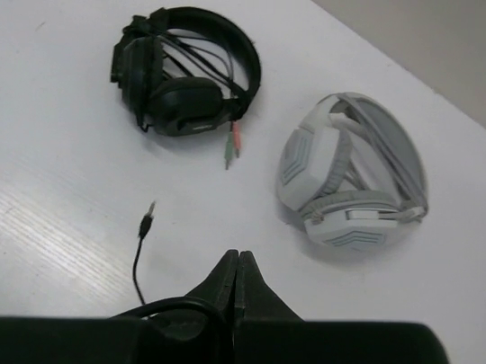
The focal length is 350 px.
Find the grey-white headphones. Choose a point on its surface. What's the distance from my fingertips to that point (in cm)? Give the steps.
Where the fingertips would meet: pixel (238, 258), depth ~ 14.9 cm
Grey-white headphones: pixel (359, 217), depth ~ 35.0 cm
Forward = object depth - fingertip depth = 35.0 - 14.9 = 20.1 cm
Right of the fingertips ~ 11.2 cm
Down from the fingertips ~ -1.4 cm
Distance = sqrt(forward**2 + right**2 + down**2) = sqrt(20.1**2 + 11.2**2 + (-1.4)**2) = 23.1 cm
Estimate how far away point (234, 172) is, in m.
0.431
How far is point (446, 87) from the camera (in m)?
0.566
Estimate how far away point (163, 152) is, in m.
0.412
